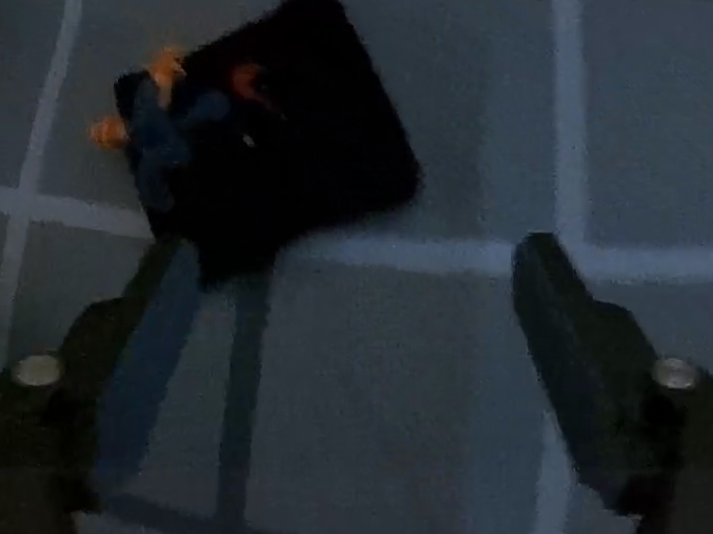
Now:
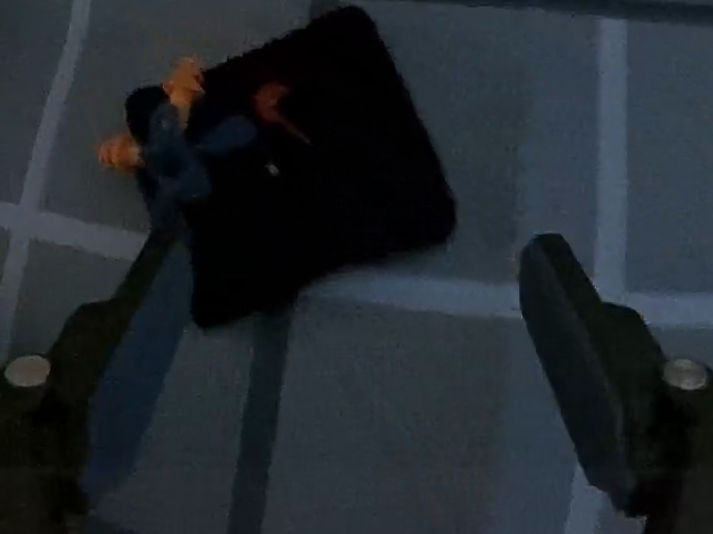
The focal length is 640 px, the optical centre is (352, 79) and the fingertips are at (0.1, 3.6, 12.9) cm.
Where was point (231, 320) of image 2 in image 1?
[213, 284]
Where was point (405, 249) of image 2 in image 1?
[375, 211]
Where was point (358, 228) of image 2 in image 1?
[329, 192]
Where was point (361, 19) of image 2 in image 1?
[329, 2]
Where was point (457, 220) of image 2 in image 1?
[423, 183]
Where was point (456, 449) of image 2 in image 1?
[432, 404]
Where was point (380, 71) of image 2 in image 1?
[349, 51]
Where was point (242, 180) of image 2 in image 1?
[220, 150]
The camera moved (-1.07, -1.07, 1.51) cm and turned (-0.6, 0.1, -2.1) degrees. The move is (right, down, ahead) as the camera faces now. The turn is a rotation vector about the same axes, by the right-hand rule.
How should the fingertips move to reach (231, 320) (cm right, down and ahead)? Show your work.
Same point in image 1: (213, 284)
Lens distortion: too large to triangulate
Depth: about 18.5 cm
Right of the camera: about -3.7 cm
Down from the camera: about 7.4 cm
From the fingertips = (right, down, depth) - fingertips = (-3.7, 7.4, 18.5) - (0.1, 3.6, 12.9) = (-3.8, 3.8, 5.6) cm
Between the fingers? no
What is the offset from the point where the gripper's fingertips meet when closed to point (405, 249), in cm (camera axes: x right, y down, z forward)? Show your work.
Same point in image 1: (375, 211)
Lens distortion: too large to triangulate
Depth: about 18.5 cm
Right of the camera: about 1.6 cm
Down from the camera: about 5.1 cm
From the fingertips = (right, down, depth) - fingertips = (1.6, 5.1, 18.5) - (0.1, 3.6, 12.9) = (1.5, 1.5, 5.6) cm
Between the fingers? no
